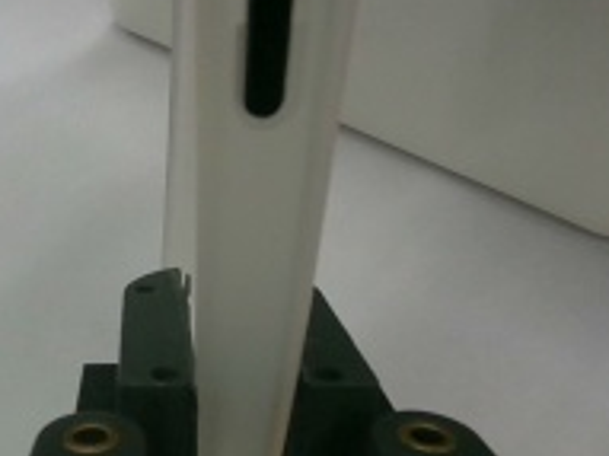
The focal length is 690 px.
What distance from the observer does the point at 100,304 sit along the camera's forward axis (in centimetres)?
23.2

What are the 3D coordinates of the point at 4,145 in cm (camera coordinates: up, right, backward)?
(3.6, -12.7, -28.1)

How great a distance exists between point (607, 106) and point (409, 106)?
0.070 m

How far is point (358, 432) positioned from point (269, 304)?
2.0 cm

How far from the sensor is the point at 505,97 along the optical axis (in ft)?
0.924

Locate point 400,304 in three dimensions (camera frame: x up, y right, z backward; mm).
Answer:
(-28, 33, -262)

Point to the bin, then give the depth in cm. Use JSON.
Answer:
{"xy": [521, 74], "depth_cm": 27.5}

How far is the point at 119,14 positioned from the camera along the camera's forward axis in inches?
13.59

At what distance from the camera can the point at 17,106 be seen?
11.87 inches

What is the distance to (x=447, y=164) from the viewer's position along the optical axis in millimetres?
311

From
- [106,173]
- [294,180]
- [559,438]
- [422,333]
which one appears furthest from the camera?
[106,173]

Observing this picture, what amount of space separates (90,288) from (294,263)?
0.596ft

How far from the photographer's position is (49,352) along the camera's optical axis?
213mm

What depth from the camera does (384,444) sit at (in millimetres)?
74

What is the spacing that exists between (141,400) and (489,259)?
0.753ft

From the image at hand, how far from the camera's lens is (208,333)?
74mm

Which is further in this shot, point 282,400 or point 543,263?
point 543,263
